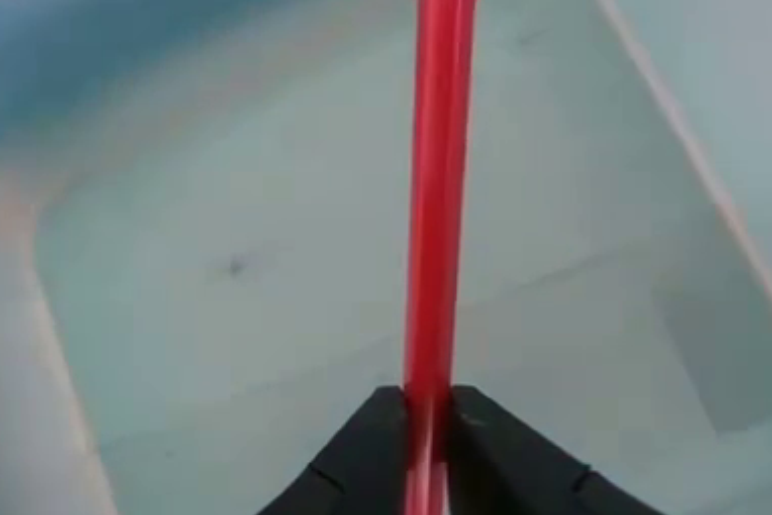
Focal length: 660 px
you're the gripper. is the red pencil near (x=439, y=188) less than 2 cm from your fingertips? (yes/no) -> No.
